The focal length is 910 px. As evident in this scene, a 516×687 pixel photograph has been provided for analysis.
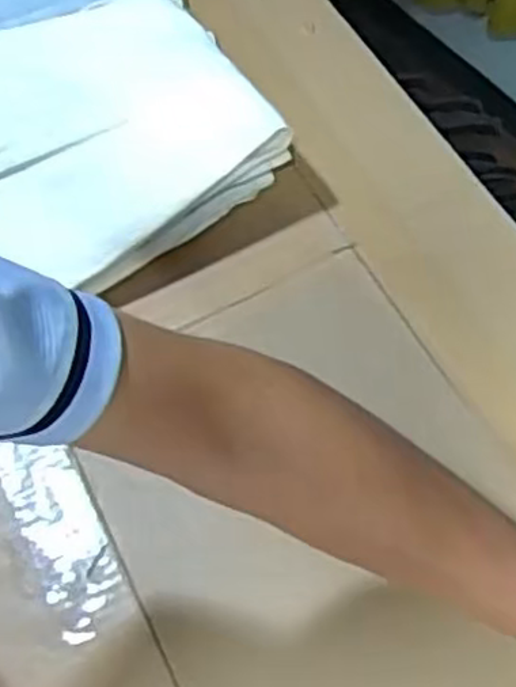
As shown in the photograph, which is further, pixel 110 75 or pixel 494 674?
pixel 110 75

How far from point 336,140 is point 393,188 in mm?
68

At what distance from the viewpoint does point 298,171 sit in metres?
0.74

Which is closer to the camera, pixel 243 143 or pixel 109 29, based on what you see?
pixel 243 143

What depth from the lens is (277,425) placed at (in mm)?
406

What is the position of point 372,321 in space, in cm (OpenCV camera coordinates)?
(8.7, -1.7, 69.0)

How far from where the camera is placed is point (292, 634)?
0.56 meters

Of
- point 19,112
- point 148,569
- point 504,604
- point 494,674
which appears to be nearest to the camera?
point 504,604

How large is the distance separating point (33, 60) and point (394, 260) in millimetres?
343

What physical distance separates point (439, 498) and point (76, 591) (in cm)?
27.5

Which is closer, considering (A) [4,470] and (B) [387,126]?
(A) [4,470]

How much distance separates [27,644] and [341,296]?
1.058 ft

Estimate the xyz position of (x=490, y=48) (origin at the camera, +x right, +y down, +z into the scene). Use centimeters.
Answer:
(51.2, -64.9, 194.7)

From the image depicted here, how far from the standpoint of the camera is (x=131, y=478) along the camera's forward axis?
64.2 centimetres

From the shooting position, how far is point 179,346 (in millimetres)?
402

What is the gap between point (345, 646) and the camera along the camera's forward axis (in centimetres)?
55.4

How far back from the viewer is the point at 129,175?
0.68 m

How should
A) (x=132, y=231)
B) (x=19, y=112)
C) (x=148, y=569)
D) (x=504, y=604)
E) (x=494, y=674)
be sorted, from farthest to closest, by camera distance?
(x=19, y=112)
(x=132, y=231)
(x=148, y=569)
(x=494, y=674)
(x=504, y=604)

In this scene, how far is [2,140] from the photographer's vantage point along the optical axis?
2.334ft

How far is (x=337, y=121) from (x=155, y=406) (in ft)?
1.49

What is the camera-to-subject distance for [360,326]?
0.69m

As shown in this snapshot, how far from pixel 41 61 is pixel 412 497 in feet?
1.69

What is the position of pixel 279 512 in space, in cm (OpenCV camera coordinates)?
(1.0, 8.0, 44.1)
